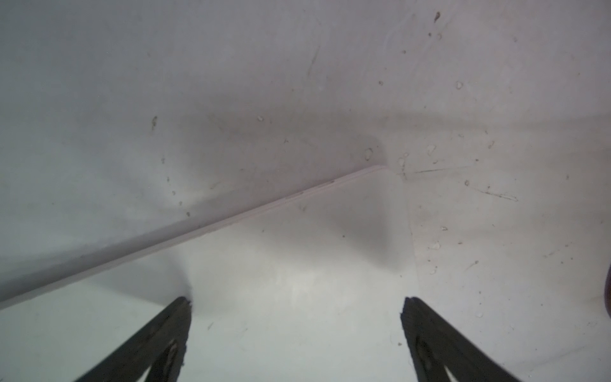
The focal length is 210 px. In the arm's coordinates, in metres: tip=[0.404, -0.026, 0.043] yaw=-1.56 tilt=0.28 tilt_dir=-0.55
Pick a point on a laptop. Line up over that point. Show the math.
Laptop: pixel (297, 281)
Where the gripper would land: (295, 280)
Error right in the image ≈ 0.002 m
Error up in the image ≈ -0.001 m
Image right, in the arm's axes = (cos(yaw), sin(yaw)) = (cos(-1.56), sin(-1.56)) = (0.011, -1.000)
Image up, in the arm's axes = (-sin(yaw), cos(yaw)) = (1.000, 0.011)
Move = error right × image right + error up × image up = 0.002 × (0.011, -1.000) + (-0.001) × (1.000, 0.011) = (-0.001, -0.002) m
Goal = tip + move = (0.404, -0.026) + (-0.001, -0.002) = (0.403, -0.028) m
Length of the move = √((-0.001)² + (-0.002)²) = 0.002 m
Already lined up (within 0.02 m)? 0.002 < 0.02, so yes
